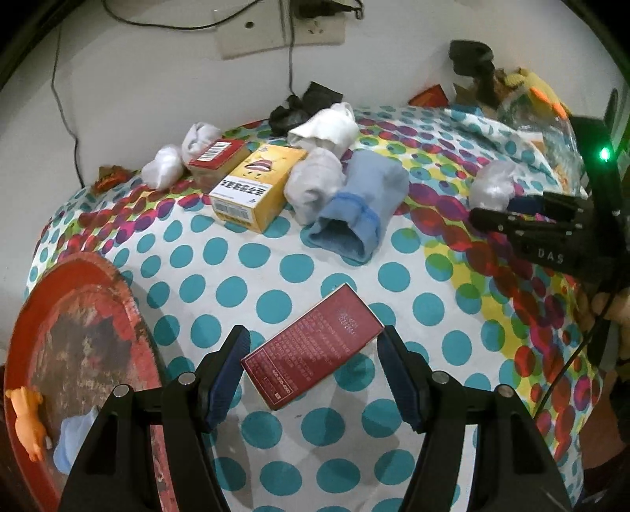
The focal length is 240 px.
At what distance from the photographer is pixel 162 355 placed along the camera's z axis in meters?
0.143

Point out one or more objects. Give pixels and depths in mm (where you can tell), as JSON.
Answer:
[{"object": "dark red box", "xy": [311, 347], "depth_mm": 101}, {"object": "yellow box", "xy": [252, 189], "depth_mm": 182}, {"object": "red tray", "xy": [83, 355]}]

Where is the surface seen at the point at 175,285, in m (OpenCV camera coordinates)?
(-0.112, 0.014, 0.174)

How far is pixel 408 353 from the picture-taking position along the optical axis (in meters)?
0.085

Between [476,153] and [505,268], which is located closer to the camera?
[505,268]

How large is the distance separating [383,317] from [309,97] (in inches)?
12.34

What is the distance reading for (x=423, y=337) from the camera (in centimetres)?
14.4

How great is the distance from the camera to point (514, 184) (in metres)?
0.162

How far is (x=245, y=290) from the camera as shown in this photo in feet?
0.555

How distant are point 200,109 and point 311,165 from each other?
0.235 meters

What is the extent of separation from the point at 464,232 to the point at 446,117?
29.3cm

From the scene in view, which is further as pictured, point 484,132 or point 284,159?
point 484,132

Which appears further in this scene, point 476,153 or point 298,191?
point 476,153

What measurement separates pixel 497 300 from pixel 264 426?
19.0cm

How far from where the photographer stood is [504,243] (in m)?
0.179

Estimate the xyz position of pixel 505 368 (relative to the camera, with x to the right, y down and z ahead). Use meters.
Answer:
(0.139, 0.073, 0.123)

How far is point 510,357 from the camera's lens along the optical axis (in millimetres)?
127

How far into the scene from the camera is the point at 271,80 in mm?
264
